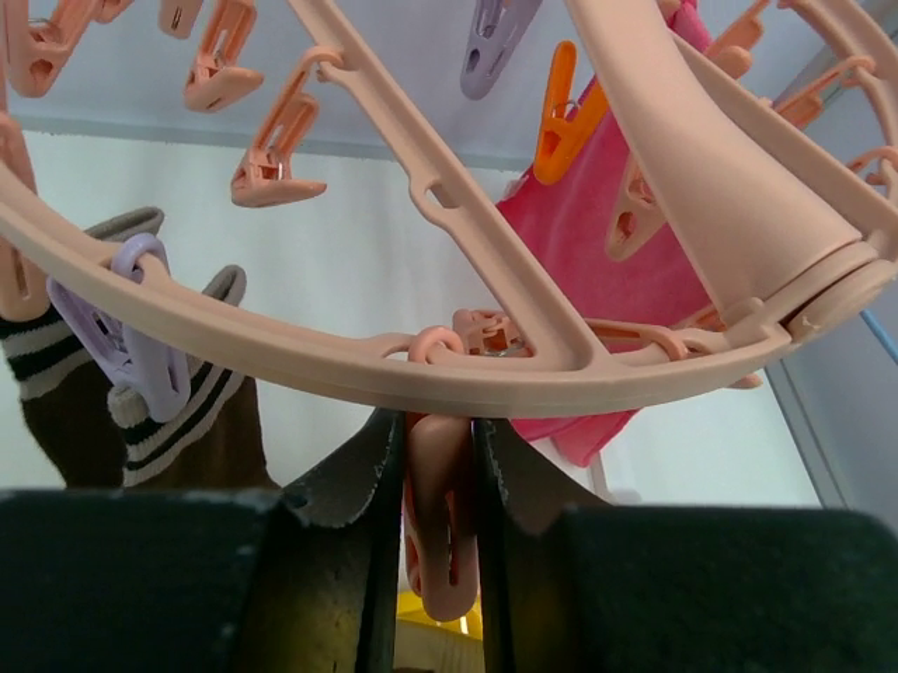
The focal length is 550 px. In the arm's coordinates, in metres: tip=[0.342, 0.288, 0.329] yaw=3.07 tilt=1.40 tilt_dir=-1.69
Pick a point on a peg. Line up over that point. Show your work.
Peg: pixel (438, 539)
Where the gripper would land: (350, 559)
Error right in the picture ≈ -0.004 m
Error up in the picture ≈ -0.038 m, after correcting for the viewing angle (in raw pixels, the point is above the landing spot)
Picture right, in the arm's axes = (cos(yaw), sin(yaw)) = (cos(3.07), sin(3.07)) = (-0.997, 0.072)
Picture up, in the arm's axes = (-sin(yaw), cos(yaw)) = (-0.072, -0.997)
Move = error right × picture right + error up × picture up = -0.004 × (-0.997, 0.072) + (-0.038) × (-0.072, -0.997) = (0.007, 0.038) m
New position = tip + move = (0.342, 0.288) + (0.007, 0.038) = (0.349, 0.326) m
Distance to move = √(0.007² + 0.038²) = 0.039 m
Lined up before the move (within 0.02 m)? 0.039 ≥ 0.02, so no
